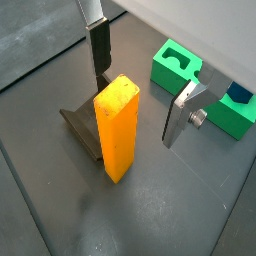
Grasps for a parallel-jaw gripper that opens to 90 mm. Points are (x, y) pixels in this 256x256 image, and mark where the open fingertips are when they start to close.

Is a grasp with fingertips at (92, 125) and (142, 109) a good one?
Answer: Yes

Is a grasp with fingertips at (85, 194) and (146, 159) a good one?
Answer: No

